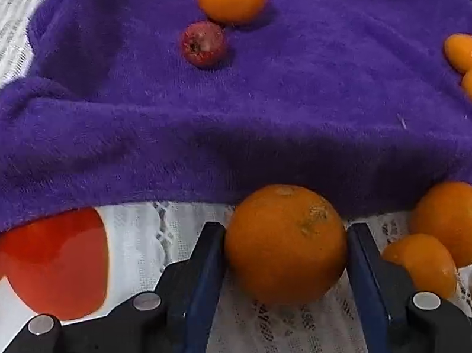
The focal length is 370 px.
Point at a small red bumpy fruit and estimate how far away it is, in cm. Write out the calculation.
Location: (204, 45)
Edges: (180, 44), (227, 44)
Size in pixels = 227 − 180 = 47 px
True size ≈ 2.4 cm
Distance from the camera = focal length × true size / size in pixels = 370 × 2.4 / 47 = 18.9 cm
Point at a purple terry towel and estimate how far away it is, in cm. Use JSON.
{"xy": [339, 96], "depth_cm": 20.1}
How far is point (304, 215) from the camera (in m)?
0.110
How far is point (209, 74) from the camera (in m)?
0.183
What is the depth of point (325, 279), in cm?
10.6
